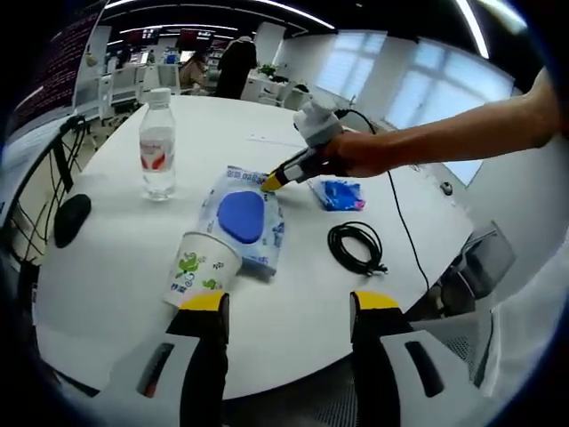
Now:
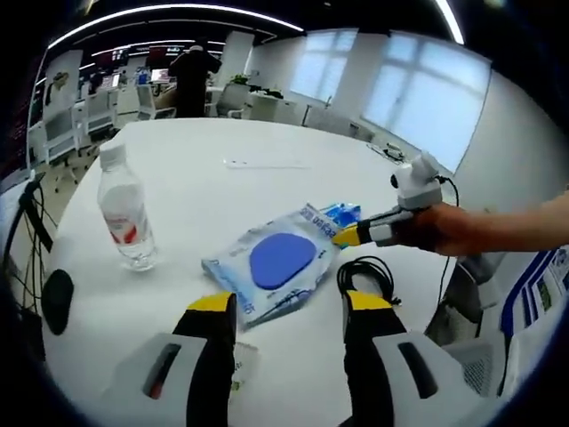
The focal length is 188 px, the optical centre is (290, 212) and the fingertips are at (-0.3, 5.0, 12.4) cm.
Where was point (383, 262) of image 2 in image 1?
[372, 230]
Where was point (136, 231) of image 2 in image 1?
[164, 159]
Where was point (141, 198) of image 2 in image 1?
[174, 136]
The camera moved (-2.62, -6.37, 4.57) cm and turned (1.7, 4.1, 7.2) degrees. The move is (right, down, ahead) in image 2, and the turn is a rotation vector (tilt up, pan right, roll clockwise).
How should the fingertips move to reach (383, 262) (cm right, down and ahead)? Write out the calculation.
Match in image 1: (372, 230)
Lens distortion: too large to triangulate
Depth ≈ 31.1 cm
Right of the camera ≈ 17.4 cm
Down from the camera ≈ 9.4 cm
From the fingertips = (right, down, depth) - fingertips = (17.4, 9.4, 31.1) - (-0.3, 5.0, 12.4) = (17.7, 4.4, 18.7) cm
If I closed now, would that point be between the fingertips? no
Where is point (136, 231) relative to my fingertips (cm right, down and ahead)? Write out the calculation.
Match in image 1: (164, 159)
Lens distortion: too large to triangulate
Depth ≈ 15.4 cm
Right of the camera ≈ -16.8 cm
Down from the camera ≈ 2.1 cm
From the fingertips = (right, down, depth) - fingertips = (-16.8, 2.1, 15.4) - (-0.3, 5.0, 12.4) = (-16.5, -2.9, 3.0) cm
If I closed now, would that point be between the fingertips? no
